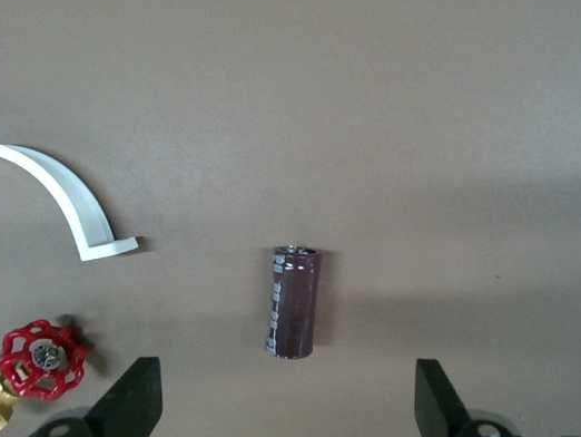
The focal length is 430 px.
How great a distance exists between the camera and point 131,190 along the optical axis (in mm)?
287

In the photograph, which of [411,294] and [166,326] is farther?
[166,326]

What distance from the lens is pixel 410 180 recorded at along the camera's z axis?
0.846 feet

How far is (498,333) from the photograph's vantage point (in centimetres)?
25.6

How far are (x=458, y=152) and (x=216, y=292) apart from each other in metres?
0.175

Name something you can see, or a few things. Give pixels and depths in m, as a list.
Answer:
- electrolytic capacitor (295, 301): 0.246 m

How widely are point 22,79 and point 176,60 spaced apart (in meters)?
0.107

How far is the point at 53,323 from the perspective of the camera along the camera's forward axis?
30.4 centimetres

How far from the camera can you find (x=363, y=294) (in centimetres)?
26.8

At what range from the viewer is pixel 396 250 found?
0.861 feet

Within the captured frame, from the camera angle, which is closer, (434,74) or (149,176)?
(434,74)

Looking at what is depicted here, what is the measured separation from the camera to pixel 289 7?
0.261 metres

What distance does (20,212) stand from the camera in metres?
0.301

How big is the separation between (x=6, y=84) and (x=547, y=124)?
34.4cm

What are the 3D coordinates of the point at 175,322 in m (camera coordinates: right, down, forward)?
(-0.076, 0.069, 0.289)

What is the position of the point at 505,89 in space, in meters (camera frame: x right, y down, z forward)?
(0.126, -0.076, 0.245)

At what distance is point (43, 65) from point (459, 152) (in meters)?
0.271
